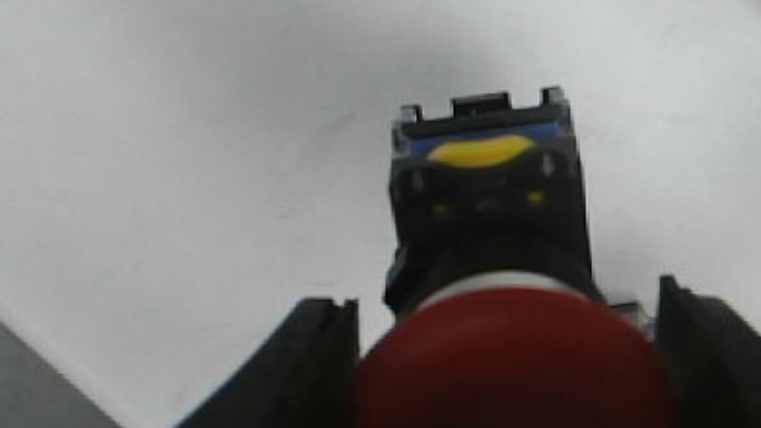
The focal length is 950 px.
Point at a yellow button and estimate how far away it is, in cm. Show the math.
Position in the image: (487, 152)
Edge pixels: (433, 159), (531, 147)
Apparent span = sqrt((531 - 433)^2 + (159 - 147)^2) = 99 px
True span: about 1.5 cm
Distance from the camera = focal length * true span / apparent span = 950 * 1.5 / 99 = 14.4 cm
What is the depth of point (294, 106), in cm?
23.2
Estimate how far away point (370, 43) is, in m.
0.232
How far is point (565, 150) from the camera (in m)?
0.144
